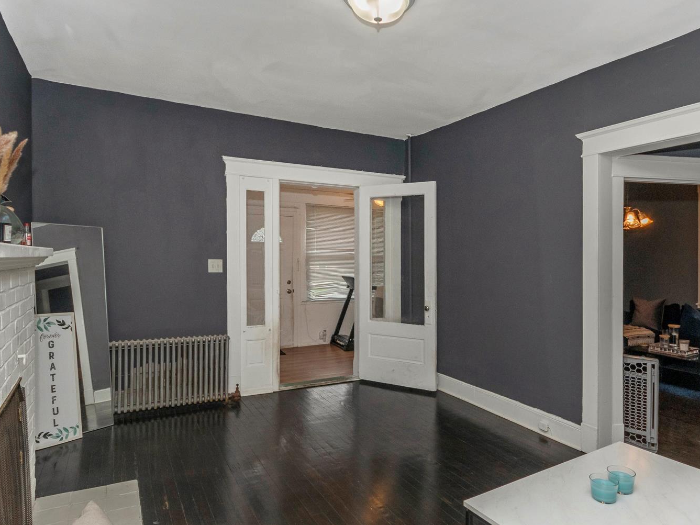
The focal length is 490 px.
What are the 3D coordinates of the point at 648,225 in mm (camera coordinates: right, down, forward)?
(3847, -478, 6089)

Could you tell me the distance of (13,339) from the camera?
2.31 metres

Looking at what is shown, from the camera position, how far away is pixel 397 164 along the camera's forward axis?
218 inches

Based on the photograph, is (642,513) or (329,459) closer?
(642,513)

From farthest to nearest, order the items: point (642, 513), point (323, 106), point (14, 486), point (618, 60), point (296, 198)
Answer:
point (296, 198) > point (323, 106) > point (618, 60) > point (14, 486) > point (642, 513)

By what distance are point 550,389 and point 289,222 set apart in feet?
15.3

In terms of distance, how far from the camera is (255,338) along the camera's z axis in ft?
15.8

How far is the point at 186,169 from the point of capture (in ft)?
15.0

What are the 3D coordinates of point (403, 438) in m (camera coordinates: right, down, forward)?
(0.42, 1.33, 3.69)

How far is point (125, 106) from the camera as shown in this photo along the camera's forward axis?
4.36 meters

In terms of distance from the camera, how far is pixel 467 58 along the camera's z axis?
10.8 ft

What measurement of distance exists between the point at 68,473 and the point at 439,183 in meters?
3.88

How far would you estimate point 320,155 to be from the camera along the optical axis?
513 cm

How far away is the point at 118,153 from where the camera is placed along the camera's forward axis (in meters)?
4.35

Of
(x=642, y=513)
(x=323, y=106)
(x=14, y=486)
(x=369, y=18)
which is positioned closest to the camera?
(x=642, y=513)

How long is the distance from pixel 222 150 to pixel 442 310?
2.63 metres

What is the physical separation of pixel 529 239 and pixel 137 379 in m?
3.47

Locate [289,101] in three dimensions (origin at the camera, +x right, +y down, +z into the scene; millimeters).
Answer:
(-507, -1392, 4351)

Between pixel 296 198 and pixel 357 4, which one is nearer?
pixel 357 4

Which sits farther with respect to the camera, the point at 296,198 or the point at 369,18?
the point at 296,198

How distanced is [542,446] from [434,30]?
2.91 m

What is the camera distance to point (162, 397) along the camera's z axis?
14.4 feet

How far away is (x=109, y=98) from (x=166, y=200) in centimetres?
92
